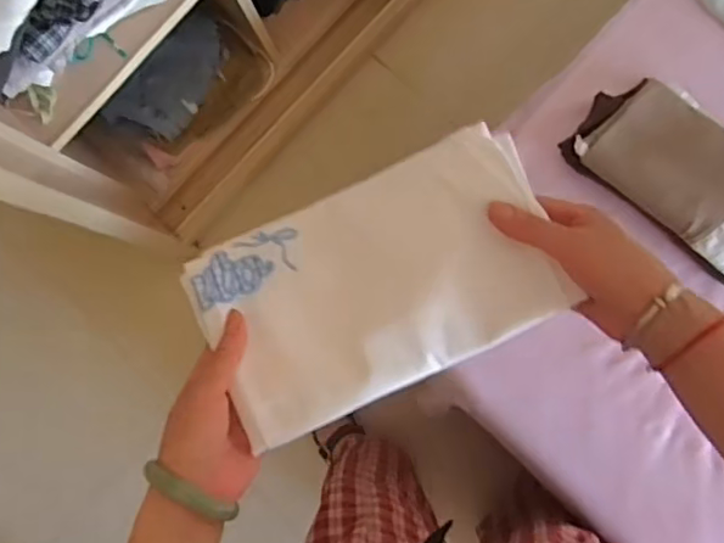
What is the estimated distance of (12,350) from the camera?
147.7 cm

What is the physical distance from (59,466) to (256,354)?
1.183 metres

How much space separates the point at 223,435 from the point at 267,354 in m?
0.060

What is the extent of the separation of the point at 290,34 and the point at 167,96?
11.11 inches

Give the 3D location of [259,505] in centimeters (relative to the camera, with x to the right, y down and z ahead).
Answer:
(-18.8, 43.0, 126.8)

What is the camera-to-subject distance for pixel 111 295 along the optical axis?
4.848 ft

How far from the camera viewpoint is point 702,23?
88.5cm

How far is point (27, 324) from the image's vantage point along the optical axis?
147.7cm

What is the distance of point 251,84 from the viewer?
1286mm

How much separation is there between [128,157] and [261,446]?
0.944 metres

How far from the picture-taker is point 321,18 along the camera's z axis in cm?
131.9

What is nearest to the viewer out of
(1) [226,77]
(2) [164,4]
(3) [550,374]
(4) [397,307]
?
(4) [397,307]

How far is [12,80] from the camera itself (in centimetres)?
92.4

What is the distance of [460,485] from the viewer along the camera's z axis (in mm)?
1201

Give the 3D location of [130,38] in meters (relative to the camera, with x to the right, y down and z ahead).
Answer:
(-0.326, -0.329, 0.967)

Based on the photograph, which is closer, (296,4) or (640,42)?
(640,42)

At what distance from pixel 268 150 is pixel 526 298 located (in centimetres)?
97.7

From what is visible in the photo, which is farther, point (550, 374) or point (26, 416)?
point (26, 416)

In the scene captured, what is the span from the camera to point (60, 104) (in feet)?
3.134

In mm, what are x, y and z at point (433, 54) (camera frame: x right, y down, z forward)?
(148, -450, 1443)

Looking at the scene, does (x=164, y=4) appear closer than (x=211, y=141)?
Yes

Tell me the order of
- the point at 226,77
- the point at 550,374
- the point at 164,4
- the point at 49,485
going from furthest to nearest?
the point at 49,485 > the point at 226,77 > the point at 164,4 > the point at 550,374

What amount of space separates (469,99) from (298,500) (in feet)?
2.738
